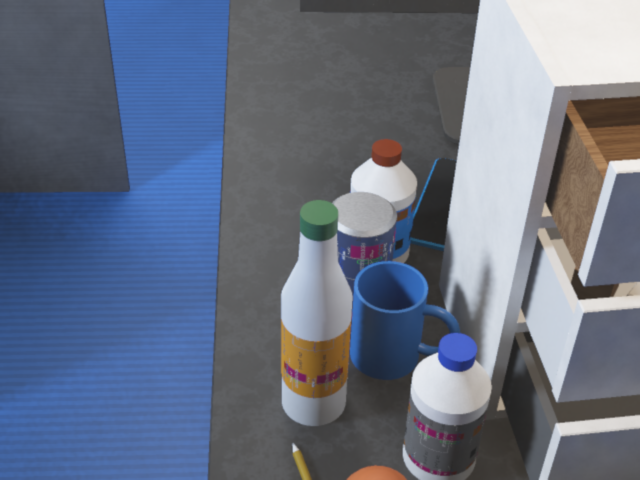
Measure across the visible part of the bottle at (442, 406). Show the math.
Actual span: about 6.3 cm
Edges: (409, 402), (485, 412)
Span in pixels = sqrt((485 - 409)^2 + (412 - 402)^2) = 77 px
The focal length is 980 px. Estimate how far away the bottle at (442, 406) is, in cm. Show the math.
Distance = focal length * actual span / span in pixels = 980 * 6.3 / 77 = 80.2 cm
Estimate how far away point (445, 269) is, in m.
1.001
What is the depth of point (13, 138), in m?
2.008
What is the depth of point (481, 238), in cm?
86.2
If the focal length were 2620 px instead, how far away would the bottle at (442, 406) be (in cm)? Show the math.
Distance = focal length * actual span / span in pixels = 2620 * 6.3 / 77 = 214.4 cm
